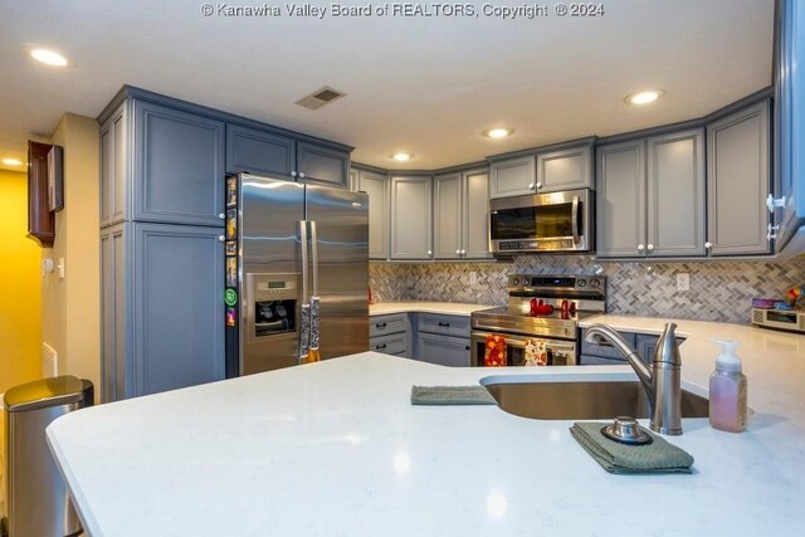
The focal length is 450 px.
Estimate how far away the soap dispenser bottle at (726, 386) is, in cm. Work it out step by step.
Edge pixels: (728, 340), (728, 431)
Real span ≈ 21.0 cm
Apparent span = 431 − 340 = 91 px
Distance = focal length × real span / apparent span = 450 × 21.0 / 91 = 103.8 cm
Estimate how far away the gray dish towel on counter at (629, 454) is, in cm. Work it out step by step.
Edge pixels: (579, 445), (692, 456)
Real span ≈ 21.3 cm
Apparent span = √((692 − 579)² + (456 − 445)²) = 114 px
Distance = focal length × real span / apparent span = 450 × 21.3 / 114 = 84.1 cm
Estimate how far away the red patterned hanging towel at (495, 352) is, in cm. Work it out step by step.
Edge pixels: (495, 334), (495, 366)
Real span ≈ 24.4 cm
Apparent span = 366 − 334 = 32 px
Distance = focal length × real span / apparent span = 450 × 24.4 / 32 = 343.1 cm
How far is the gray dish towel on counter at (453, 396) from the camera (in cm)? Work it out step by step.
Edge pixels: (410, 396), (491, 395)
Real span ≈ 22.8 cm
Apparent span = √((491 − 410)² + (396 − 395)²) = 81 px
Distance = focal length × real span / apparent span = 450 × 22.8 / 81 = 126.7 cm
